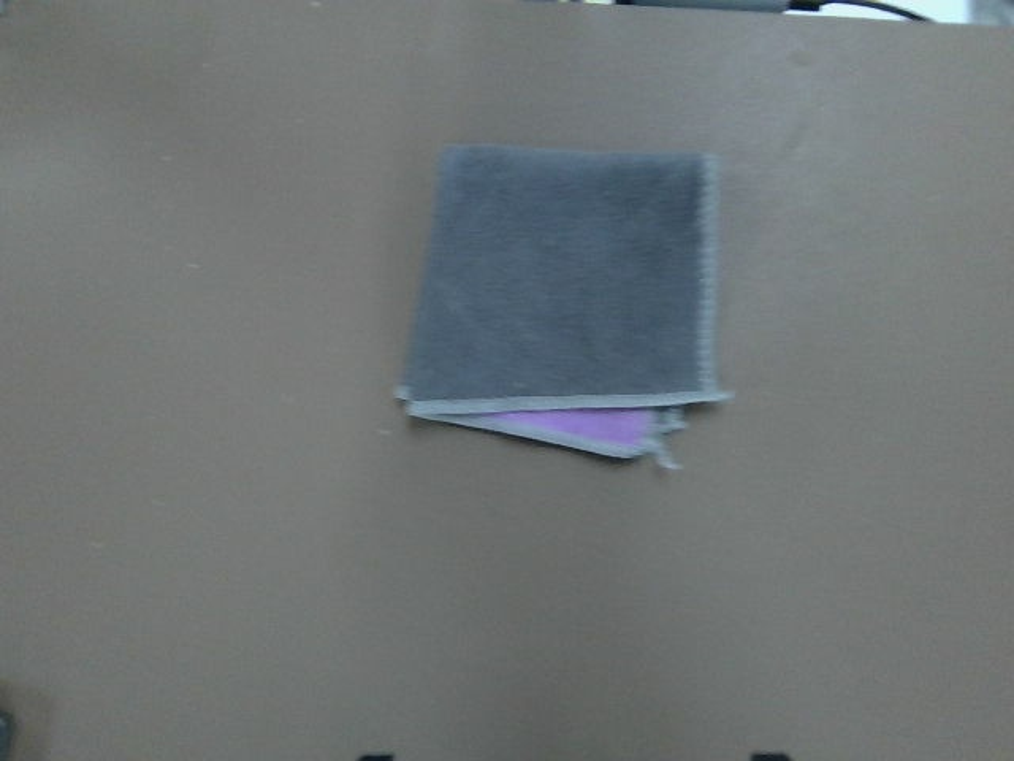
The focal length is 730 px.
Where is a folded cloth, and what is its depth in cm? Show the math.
Pixel: (563, 294)
Endpoints: (425, 262), (714, 318)
Size in the image = sqrt((714 - 425)^2 + (318 - 262)^2) = 294 px
Physical size ≈ 13.9 cm
Depth = focal length * physical size / size in the image = 730 * 13.9 / 294 = 34.5 cm
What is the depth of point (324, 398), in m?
0.344
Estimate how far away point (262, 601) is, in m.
0.336
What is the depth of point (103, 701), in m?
0.342
